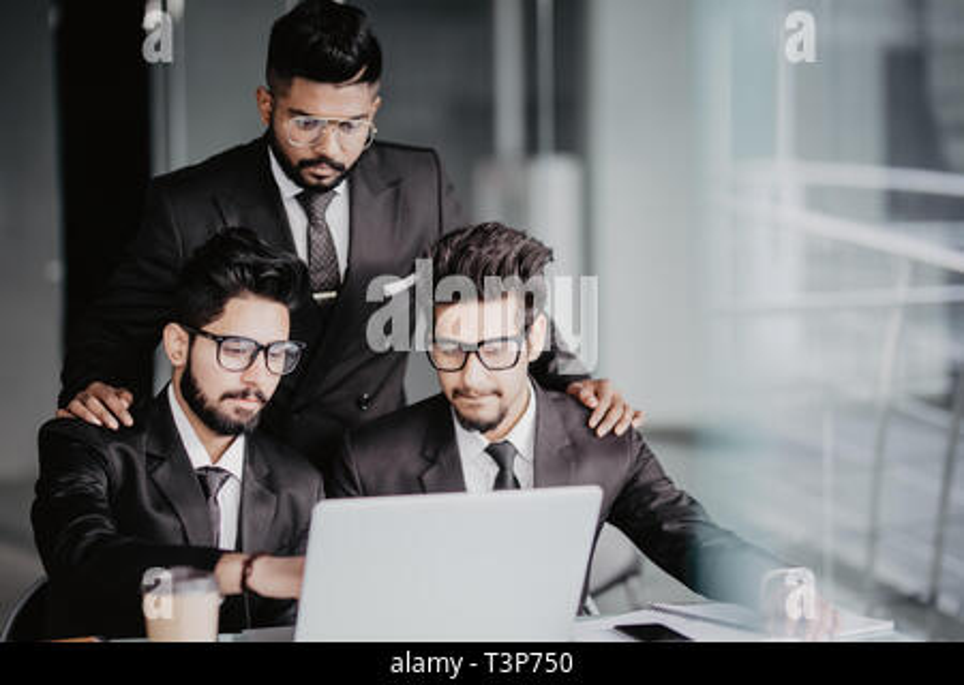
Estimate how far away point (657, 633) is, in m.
1.889
